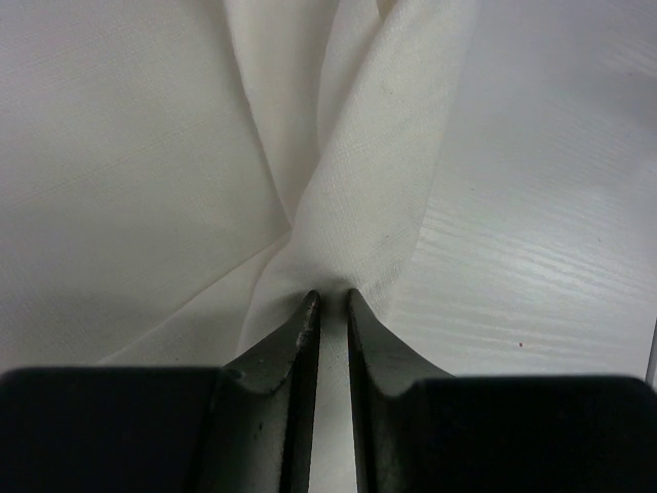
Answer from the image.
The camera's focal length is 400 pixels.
the point at column 79, row 291 / the napkin at column 380, row 175 distance ... 11.2 cm
the point at column 255, row 259 vs the point at column 462, row 46 closest ... the point at column 255, row 259
the napkin at column 380, row 175 depth ... 15.4 cm
